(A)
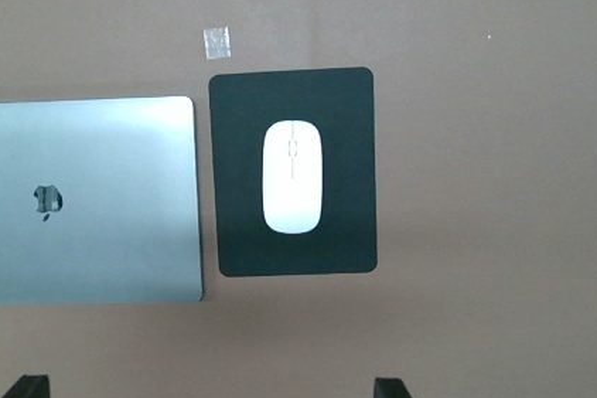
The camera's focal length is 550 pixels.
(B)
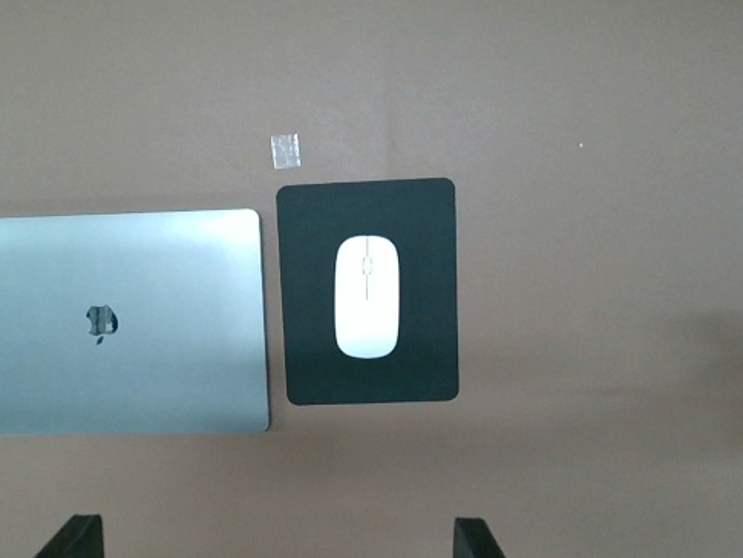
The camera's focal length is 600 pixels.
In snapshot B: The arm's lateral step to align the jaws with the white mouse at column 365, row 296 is 5 cm to the right.
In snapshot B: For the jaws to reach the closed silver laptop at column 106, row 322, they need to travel 19 cm to the left, 1 cm up and 40 cm forward.
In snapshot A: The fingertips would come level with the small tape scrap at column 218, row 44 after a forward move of 40 cm.
